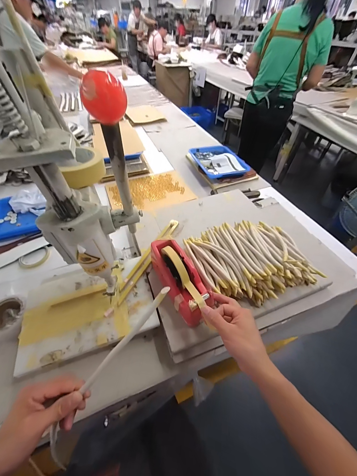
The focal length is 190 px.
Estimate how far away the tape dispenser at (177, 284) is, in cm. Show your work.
Edges: (153, 241), (199, 323)
Physical size ~ 21.9 cm
Size in the image = sqrt((199 - 153)**2 + (323 - 241)**2) = 94 px
Depth = focal length * physical size / size in the image = 190 * 21.9 / 94 = 44.3 cm
